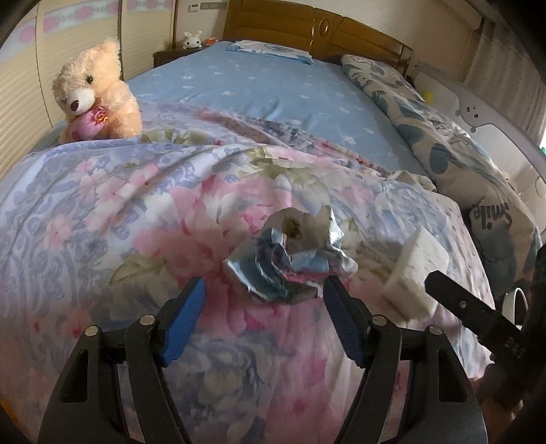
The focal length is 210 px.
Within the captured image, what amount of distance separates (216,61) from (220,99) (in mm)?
619

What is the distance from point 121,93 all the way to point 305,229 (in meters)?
0.345

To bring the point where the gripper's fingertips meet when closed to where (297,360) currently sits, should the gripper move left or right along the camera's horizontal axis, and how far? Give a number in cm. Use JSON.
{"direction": "right", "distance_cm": 2.3}

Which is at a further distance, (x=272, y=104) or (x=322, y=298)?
(x=272, y=104)

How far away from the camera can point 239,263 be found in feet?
0.401

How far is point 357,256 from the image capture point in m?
0.169

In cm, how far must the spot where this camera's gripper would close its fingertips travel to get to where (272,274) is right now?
1.1

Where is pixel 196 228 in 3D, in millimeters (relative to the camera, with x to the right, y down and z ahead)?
(-53, 3, 162)

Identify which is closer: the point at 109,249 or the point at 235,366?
the point at 235,366

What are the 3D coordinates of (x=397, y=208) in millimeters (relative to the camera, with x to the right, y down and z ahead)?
(163, -19, 219)

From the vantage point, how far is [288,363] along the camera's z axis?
112 millimetres

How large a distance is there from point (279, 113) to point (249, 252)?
0.486 m

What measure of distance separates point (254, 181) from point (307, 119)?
1.330 feet

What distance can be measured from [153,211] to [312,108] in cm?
59.6

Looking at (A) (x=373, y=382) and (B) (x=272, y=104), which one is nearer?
(A) (x=373, y=382)

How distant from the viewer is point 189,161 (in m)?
0.206

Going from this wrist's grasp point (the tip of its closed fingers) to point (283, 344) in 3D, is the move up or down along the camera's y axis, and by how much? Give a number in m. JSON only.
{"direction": "down", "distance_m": 0.043}

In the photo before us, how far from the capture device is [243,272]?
0.393ft

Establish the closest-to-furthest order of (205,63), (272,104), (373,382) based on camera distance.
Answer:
(373,382) < (272,104) < (205,63)

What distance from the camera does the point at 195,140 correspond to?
0.957 feet

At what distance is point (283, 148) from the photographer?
257 millimetres

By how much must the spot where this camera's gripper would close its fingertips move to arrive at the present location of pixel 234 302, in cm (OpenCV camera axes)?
(-1.8, 1.7, 0.2)

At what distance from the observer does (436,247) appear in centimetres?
15.1

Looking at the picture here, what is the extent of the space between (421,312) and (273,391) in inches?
4.92

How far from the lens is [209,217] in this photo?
17.0 centimetres

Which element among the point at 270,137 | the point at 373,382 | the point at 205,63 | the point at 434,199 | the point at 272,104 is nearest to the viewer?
the point at 373,382

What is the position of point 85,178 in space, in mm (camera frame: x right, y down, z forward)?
(-203, -53, 172)
